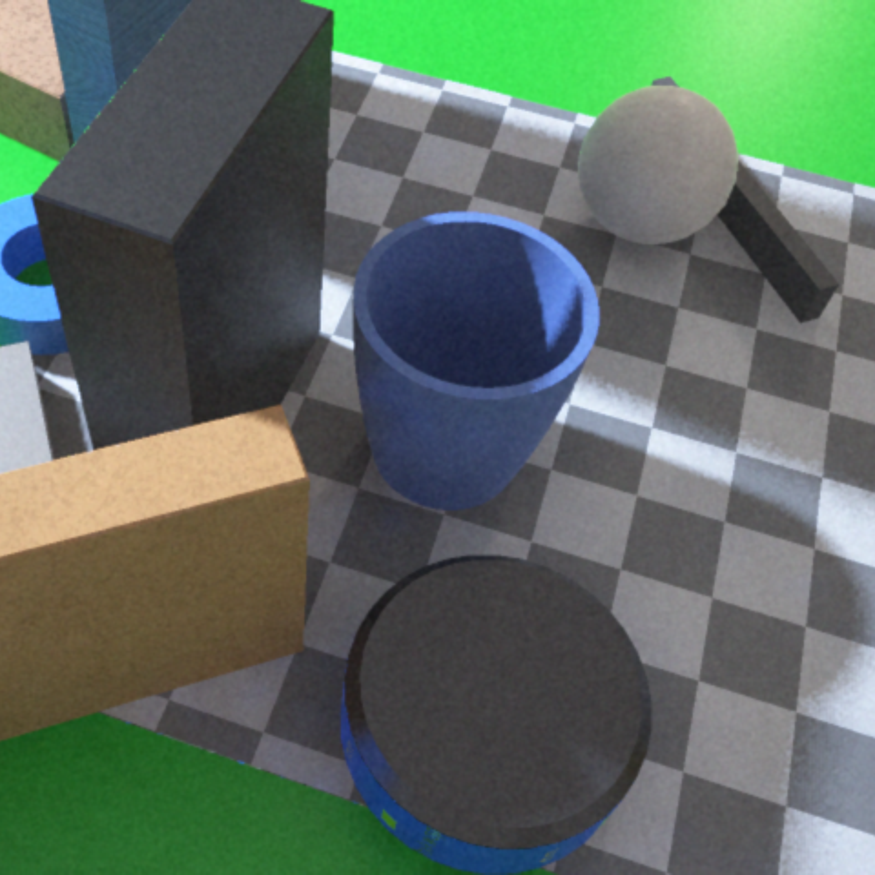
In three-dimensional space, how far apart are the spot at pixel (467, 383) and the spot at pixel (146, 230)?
6.7 inches
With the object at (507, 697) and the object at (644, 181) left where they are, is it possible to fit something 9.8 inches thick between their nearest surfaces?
nope
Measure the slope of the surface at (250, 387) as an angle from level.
90°
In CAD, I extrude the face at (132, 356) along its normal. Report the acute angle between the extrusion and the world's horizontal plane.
0°
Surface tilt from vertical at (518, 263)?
4°
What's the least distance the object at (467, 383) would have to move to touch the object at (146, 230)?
0.9 inches
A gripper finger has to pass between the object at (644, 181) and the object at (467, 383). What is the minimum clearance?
3.1 inches
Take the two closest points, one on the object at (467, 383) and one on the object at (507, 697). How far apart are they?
1.1 inches
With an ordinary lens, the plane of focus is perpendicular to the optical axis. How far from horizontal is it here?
35°
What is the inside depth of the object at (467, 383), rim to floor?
3.0 inches
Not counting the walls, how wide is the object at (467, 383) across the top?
2.5 inches
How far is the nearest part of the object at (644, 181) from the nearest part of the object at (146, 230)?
4.5 inches
